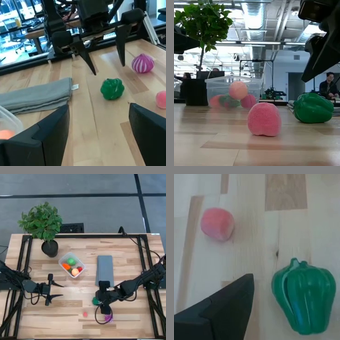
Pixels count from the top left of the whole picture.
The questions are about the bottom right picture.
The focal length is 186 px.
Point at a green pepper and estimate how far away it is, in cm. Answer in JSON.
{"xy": [305, 293], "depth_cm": 13.4}
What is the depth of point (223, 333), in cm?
6.7
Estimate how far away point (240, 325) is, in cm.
8.3
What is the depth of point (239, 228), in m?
0.196
